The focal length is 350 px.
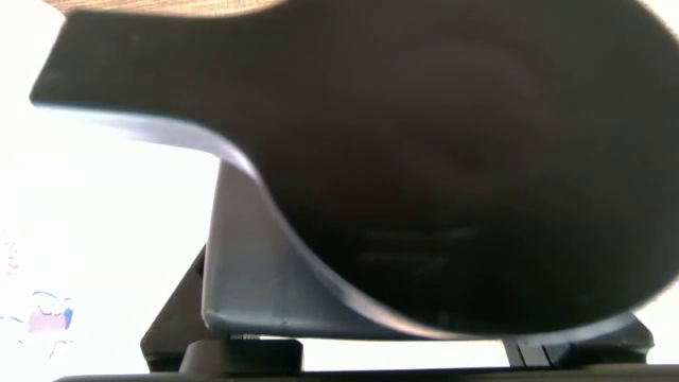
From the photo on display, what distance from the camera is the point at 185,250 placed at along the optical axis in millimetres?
237

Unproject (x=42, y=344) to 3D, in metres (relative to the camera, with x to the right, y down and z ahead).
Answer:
(-0.243, 0.126, 0.279)

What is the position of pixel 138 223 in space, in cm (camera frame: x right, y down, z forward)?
(-14.0, 2.3, 23.8)

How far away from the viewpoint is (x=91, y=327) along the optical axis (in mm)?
270

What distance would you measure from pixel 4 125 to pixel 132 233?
0.11 meters

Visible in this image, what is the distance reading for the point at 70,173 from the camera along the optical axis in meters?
0.23

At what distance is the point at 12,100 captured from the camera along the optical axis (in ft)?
0.71

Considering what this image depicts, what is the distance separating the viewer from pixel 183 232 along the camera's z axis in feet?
0.76

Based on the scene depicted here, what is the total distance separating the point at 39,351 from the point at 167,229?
0.17 meters

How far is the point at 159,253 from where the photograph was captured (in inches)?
9.45

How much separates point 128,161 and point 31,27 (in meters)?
0.09

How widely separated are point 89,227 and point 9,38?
0.13 metres

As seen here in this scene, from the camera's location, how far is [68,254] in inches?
10.14

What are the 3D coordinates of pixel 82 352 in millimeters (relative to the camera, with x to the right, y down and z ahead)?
(-208, 132, 275)

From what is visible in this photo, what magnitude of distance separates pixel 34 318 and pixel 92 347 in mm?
54

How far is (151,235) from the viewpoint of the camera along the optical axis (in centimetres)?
23.8

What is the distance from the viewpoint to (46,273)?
0.27 metres

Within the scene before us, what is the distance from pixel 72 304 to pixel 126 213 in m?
0.10
